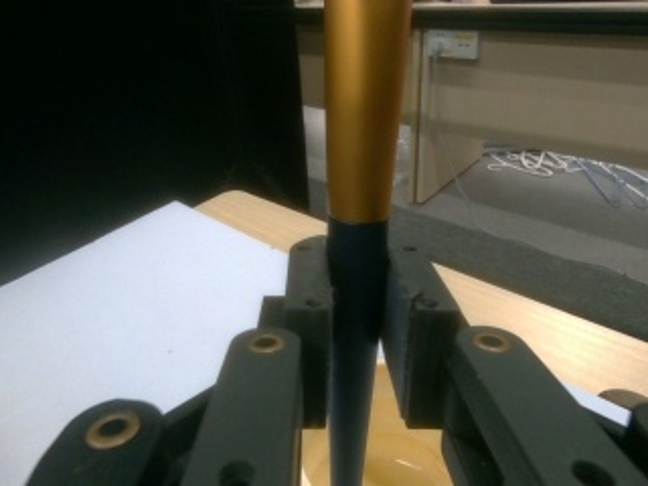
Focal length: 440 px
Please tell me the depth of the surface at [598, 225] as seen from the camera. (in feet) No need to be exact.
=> 5 ft
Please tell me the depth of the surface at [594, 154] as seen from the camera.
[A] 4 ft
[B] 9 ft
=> [A] 4 ft
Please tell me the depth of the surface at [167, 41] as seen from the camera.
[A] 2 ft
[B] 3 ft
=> [B] 3 ft
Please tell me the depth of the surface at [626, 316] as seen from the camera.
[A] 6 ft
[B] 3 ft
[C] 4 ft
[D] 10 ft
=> [C] 4 ft
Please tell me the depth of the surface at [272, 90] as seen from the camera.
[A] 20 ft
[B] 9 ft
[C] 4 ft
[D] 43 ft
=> [C] 4 ft
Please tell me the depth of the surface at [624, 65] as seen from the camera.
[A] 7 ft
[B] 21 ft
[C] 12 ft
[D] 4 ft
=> [D] 4 ft
